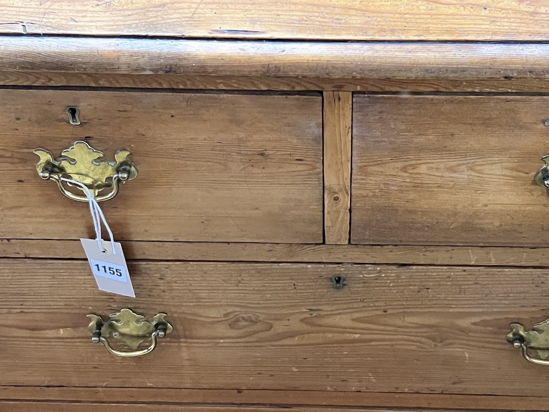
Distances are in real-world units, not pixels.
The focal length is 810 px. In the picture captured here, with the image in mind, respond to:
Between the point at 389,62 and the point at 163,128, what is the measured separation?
0.22 metres

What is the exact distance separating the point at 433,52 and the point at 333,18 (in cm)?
9

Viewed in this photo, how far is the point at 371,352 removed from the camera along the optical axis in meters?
0.92

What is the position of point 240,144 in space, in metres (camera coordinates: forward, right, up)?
(0.73, -0.03, 0.06)

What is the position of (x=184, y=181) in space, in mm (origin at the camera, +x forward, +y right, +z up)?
(768, -84, 24)

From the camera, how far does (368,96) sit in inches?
27.0

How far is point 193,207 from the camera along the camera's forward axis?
0.79 metres

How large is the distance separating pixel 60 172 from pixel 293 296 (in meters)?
0.27

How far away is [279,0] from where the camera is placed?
2.23 feet

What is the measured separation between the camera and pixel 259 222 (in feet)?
2.61

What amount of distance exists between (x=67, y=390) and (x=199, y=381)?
163mm

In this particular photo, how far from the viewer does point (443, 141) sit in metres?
0.71

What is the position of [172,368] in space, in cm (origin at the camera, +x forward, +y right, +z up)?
(96, -12, -19)

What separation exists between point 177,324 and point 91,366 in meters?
0.14

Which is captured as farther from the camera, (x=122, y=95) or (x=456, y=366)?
(x=456, y=366)

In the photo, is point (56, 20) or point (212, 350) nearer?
point (56, 20)

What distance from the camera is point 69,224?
816 millimetres

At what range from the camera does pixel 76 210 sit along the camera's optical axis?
80 cm

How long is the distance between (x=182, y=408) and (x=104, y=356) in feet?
0.40

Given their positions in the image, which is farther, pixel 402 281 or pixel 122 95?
pixel 402 281

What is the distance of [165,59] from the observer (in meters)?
0.65
